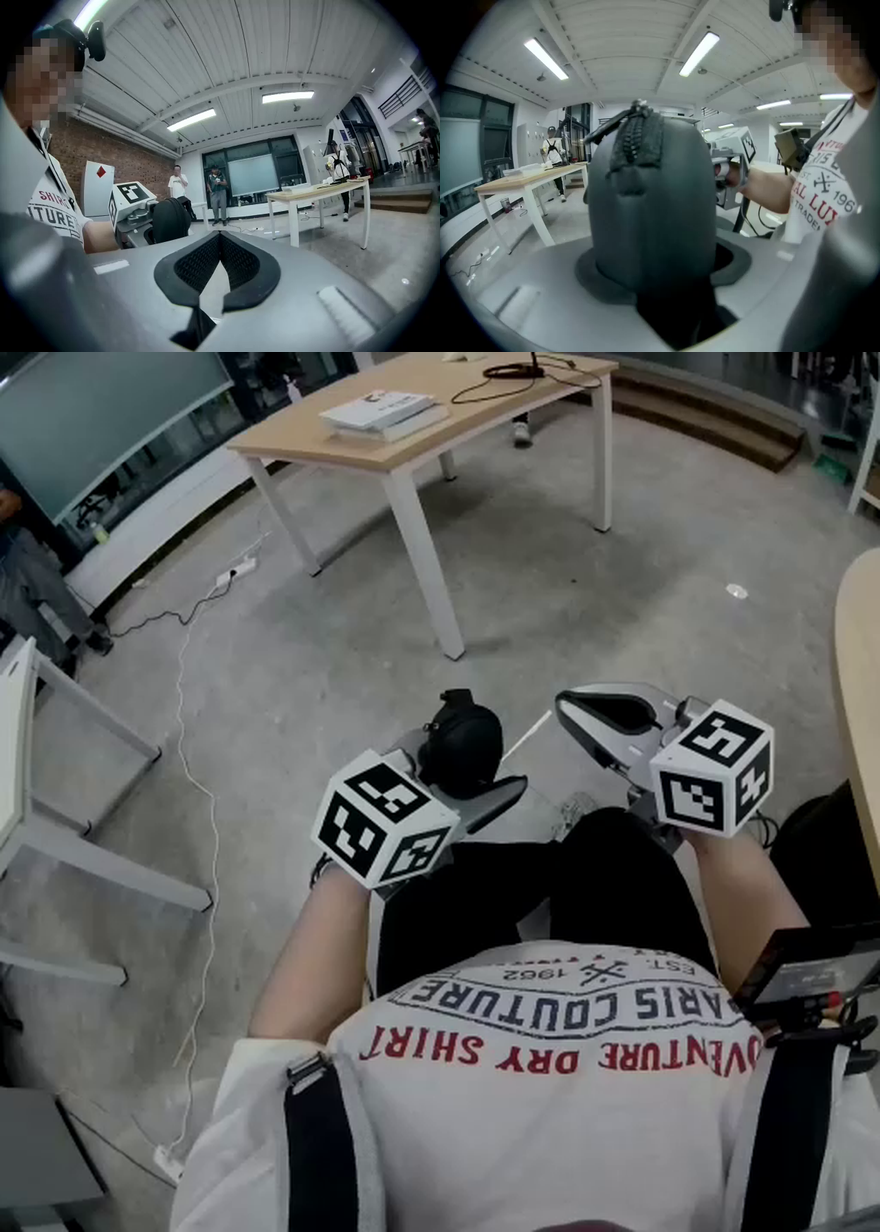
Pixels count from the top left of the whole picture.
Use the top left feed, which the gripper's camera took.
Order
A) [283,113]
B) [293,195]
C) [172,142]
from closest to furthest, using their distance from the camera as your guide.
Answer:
[293,195] < [283,113] < [172,142]

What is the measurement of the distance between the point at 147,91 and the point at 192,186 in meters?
3.424

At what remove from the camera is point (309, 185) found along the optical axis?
69.1 cm

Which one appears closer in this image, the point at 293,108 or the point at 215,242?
the point at 215,242

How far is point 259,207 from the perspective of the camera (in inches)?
127.74

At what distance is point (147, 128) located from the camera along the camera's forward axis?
2473 mm

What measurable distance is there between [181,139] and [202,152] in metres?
1.042

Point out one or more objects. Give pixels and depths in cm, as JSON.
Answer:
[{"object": "case", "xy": [171, 219], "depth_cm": 12.5}]

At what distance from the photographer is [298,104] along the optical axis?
2.175m

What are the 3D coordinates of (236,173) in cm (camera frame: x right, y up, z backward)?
(60.6, 17.2, -380.3)

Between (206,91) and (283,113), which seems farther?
(283,113)

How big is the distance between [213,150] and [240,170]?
143.6cm

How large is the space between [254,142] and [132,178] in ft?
14.487

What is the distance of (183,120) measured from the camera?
2302 millimetres

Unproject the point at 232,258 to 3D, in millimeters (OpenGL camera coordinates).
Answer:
(11, -75, -82)

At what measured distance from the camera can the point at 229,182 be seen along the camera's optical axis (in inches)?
151.16

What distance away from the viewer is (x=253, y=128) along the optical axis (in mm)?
3479

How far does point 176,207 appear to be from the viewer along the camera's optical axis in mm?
131
